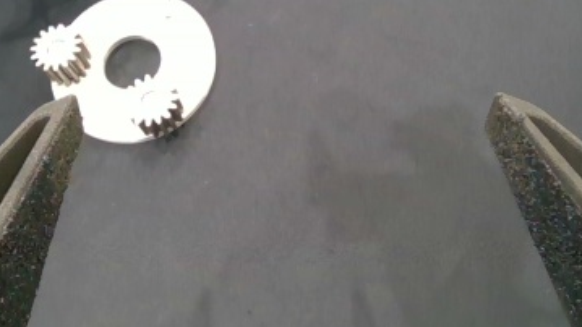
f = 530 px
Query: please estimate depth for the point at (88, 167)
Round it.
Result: ~40 cm
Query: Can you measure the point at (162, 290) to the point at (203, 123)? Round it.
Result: ~13 cm
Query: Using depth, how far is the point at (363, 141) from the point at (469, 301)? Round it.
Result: ~13 cm
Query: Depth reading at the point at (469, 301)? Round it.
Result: ~37 cm
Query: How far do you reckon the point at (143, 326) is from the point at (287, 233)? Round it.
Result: ~12 cm
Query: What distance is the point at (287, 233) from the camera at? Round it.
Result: ~39 cm
